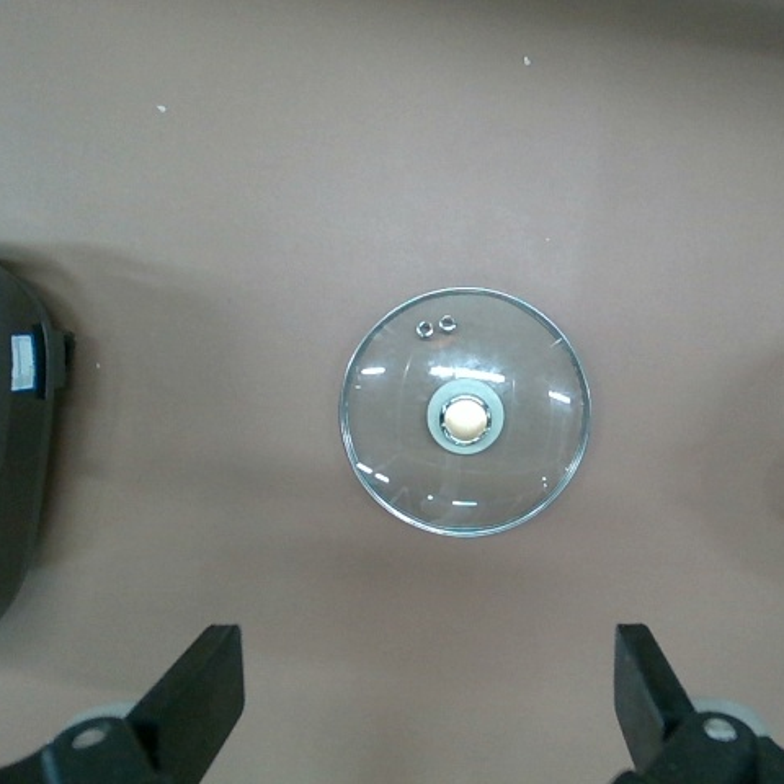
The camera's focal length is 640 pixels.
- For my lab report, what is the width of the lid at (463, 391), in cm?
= 23.9
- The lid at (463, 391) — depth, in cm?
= 59.9
